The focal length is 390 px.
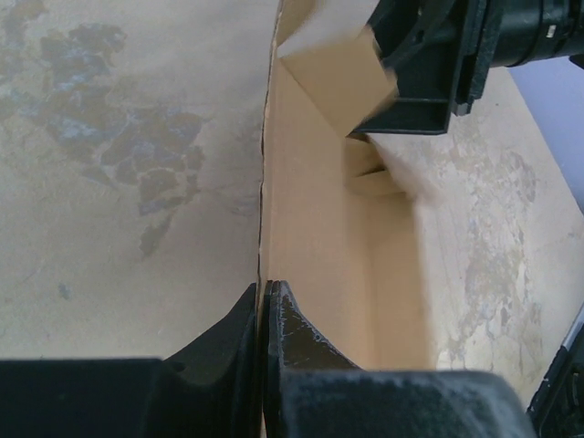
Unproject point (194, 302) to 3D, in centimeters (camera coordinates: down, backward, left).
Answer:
(6.0, -28.1, 7.0)

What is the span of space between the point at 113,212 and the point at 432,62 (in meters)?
0.228

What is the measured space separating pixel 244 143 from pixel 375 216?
0.133 meters

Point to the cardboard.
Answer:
(308, 210)

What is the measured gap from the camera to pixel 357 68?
224 millimetres

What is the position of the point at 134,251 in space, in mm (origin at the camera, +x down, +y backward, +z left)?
(22, -268, 108)

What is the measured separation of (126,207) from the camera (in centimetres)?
27.1

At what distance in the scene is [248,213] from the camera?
317 millimetres

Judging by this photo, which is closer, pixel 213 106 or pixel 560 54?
pixel 560 54

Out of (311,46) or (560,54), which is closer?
(311,46)

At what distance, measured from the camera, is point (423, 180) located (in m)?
0.433

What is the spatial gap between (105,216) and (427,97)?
22.6cm

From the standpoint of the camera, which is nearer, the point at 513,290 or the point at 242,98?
the point at 242,98

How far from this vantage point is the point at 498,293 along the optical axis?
0.459 meters

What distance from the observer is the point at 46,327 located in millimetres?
234

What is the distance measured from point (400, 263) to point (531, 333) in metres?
0.257

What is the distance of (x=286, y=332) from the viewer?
0.097 meters

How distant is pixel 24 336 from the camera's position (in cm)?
22.7
